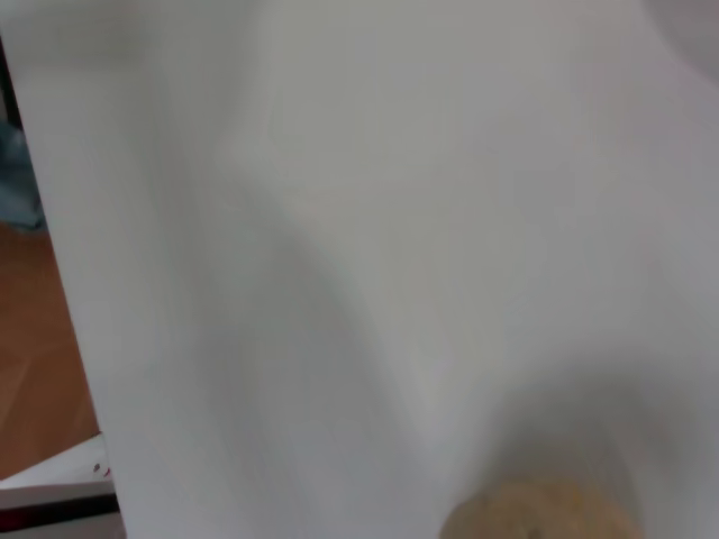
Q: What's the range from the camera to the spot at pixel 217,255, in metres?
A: 0.285 m
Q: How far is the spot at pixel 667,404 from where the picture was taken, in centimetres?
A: 22.5 cm
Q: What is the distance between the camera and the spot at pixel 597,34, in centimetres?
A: 25.6 cm
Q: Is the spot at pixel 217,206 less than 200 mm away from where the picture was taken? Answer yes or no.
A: no
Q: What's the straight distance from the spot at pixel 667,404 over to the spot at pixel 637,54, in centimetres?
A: 12.5 cm
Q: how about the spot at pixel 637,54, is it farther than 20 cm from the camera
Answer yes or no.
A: yes
